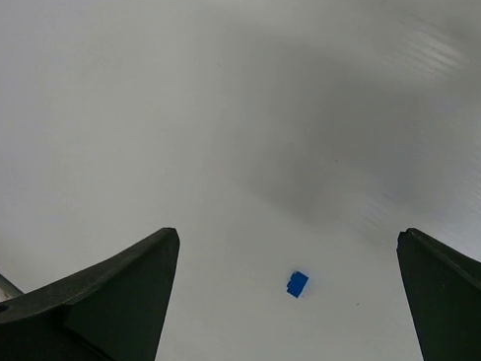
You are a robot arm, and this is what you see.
Input: I want to know how far the tiny blue lego is from the camera. Give it in centimeters. Spell it out.
Output: twenty-eight centimetres
